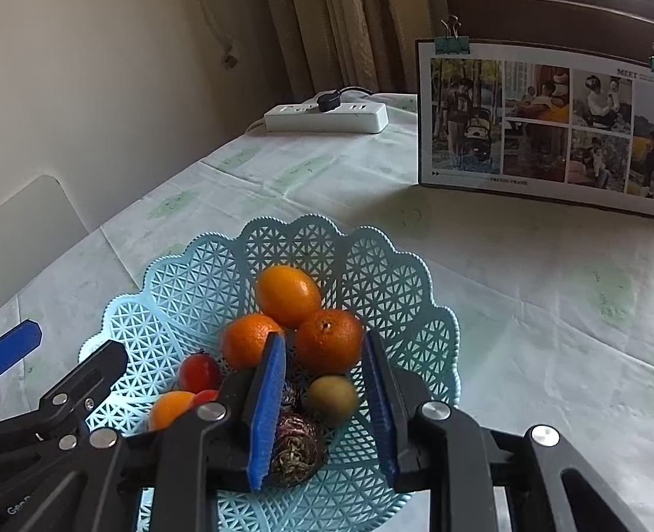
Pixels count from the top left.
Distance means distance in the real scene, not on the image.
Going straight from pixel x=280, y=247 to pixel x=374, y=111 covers 28.7 centimetres.
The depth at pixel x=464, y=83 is 28.4 centimetres.
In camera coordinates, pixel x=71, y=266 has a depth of 36.9 centimetres.
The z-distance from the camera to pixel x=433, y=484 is 6.3 centimetres.
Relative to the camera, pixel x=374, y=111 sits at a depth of 44.7 centimetres.
